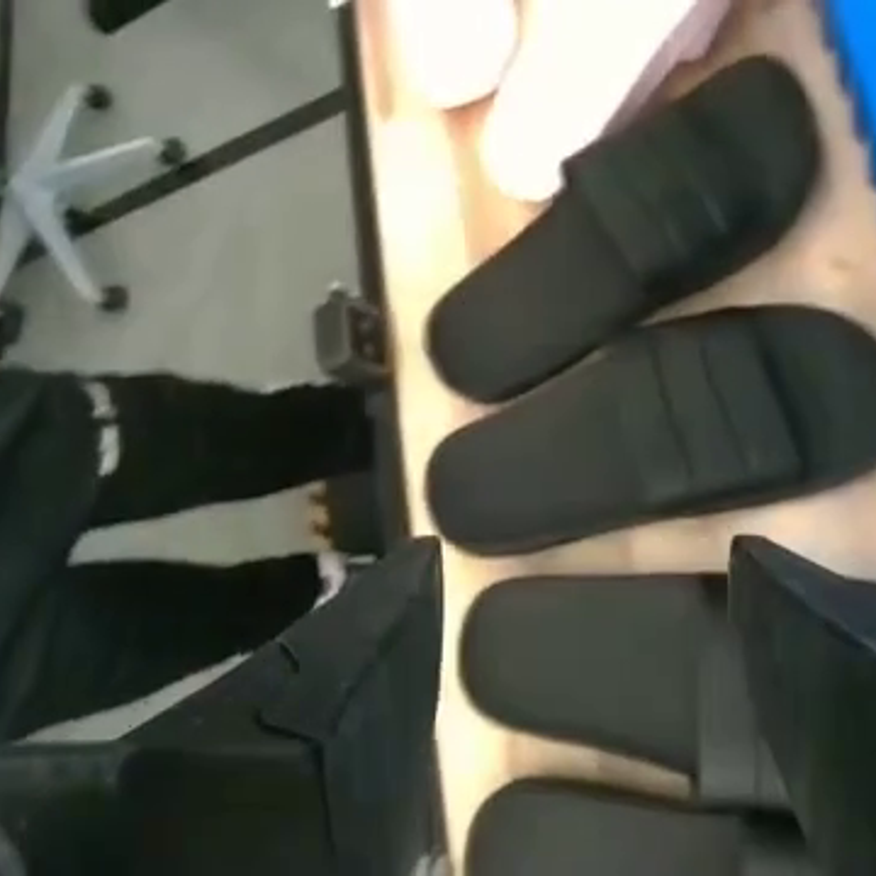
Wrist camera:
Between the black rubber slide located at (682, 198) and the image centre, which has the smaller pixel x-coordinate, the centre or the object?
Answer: The centre
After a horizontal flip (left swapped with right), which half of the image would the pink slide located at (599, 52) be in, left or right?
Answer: Left
